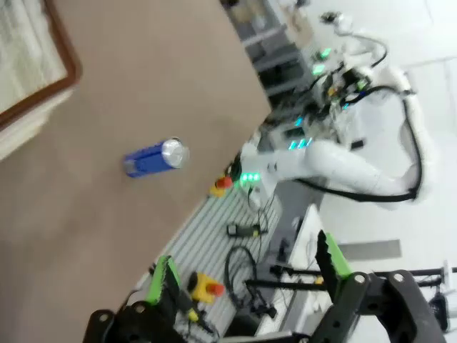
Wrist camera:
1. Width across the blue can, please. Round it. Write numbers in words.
five centimetres
